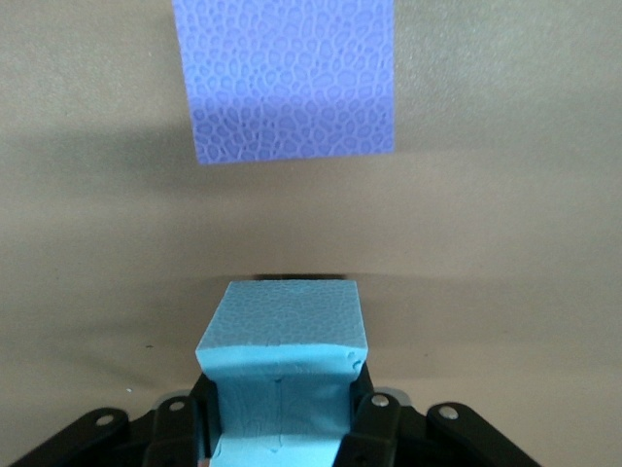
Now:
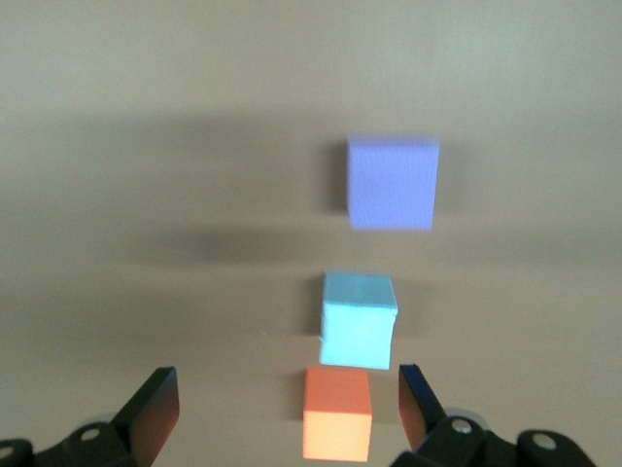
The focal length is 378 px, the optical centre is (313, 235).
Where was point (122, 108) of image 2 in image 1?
out of view
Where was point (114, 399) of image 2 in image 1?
out of view
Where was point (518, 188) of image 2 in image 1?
[581, 69]
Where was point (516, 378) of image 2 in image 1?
[581, 449]
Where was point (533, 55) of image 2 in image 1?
out of view
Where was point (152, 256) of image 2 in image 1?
out of view
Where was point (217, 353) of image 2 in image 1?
[42, 428]
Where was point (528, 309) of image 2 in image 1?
[601, 324]
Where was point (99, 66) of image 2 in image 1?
out of view
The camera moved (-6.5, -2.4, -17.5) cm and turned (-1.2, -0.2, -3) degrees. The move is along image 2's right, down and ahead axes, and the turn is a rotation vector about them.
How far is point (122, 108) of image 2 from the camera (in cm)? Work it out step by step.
Same point in image 1: out of view, so can't triangulate
Depth ≈ 32.0 cm
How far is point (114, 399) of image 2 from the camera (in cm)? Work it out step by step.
Same point in image 1: out of view, so can't triangulate
Depth ≈ 43.4 cm
